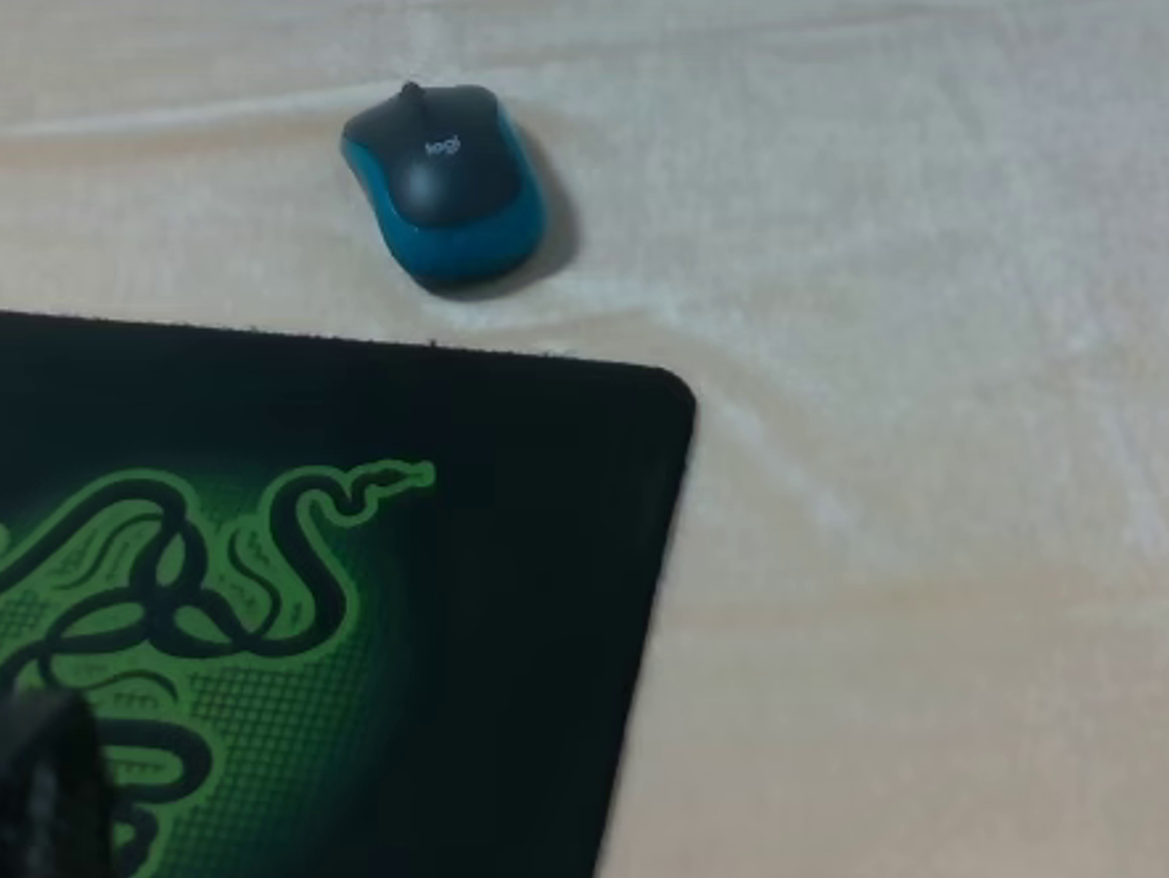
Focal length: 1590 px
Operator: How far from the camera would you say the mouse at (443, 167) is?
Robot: 0.509 metres
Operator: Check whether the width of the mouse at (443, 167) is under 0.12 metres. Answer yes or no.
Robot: yes
